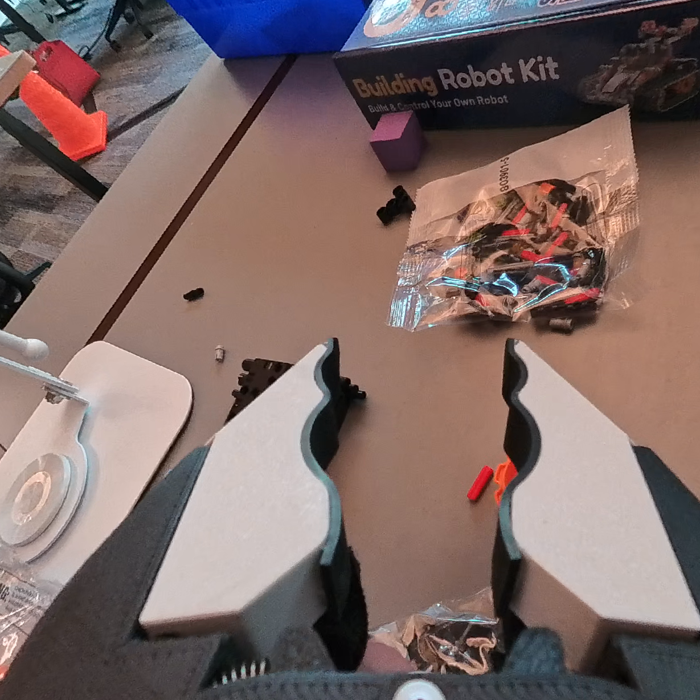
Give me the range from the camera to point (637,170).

22.6 centimetres

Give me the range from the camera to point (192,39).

316.5 centimetres

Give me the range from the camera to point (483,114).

29.2 centimetres

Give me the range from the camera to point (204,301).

37.1 centimetres

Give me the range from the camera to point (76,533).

31.0 centimetres

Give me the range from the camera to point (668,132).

22.7 centimetres

